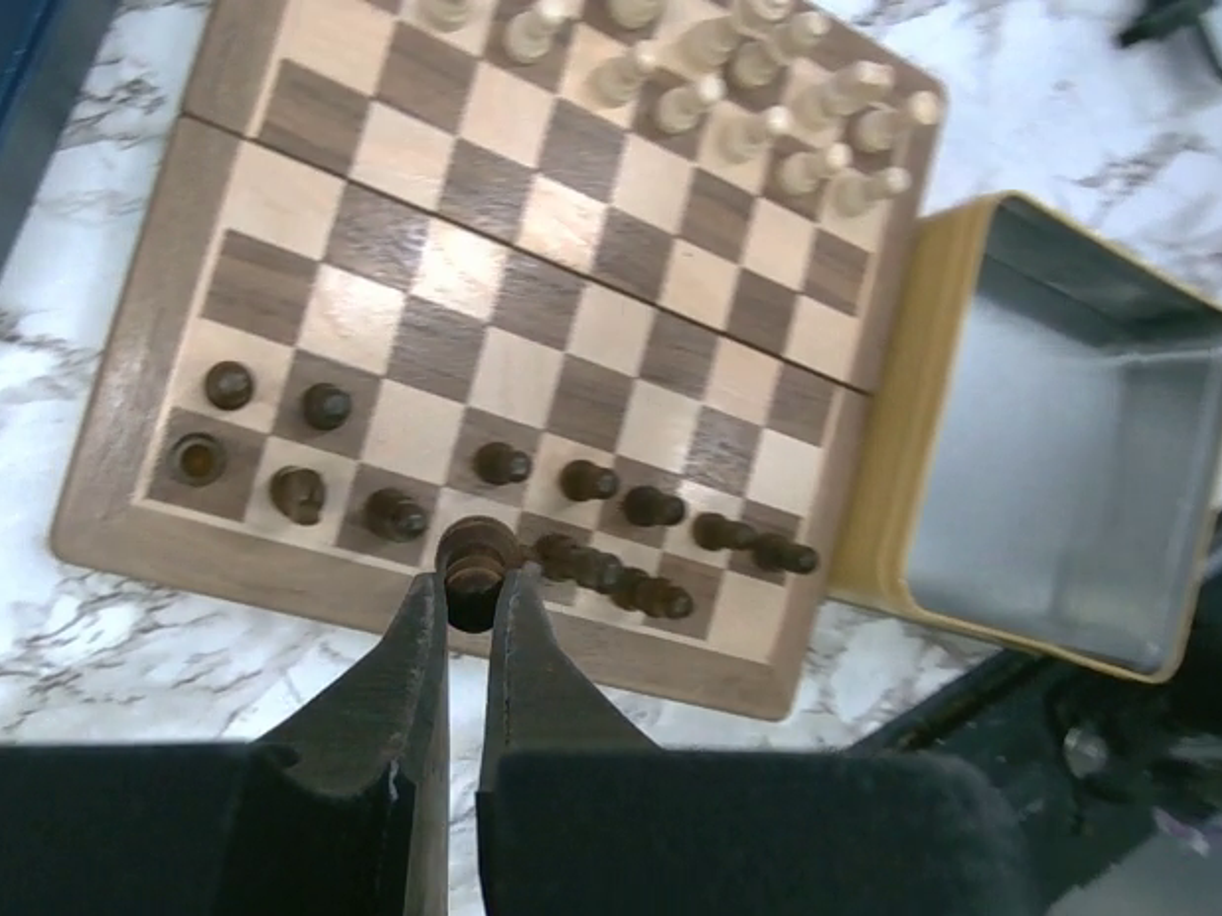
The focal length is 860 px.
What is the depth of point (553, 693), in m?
0.091
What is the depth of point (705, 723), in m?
0.374
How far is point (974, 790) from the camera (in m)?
0.034
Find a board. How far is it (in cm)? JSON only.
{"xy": [318, 275], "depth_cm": 28.1}
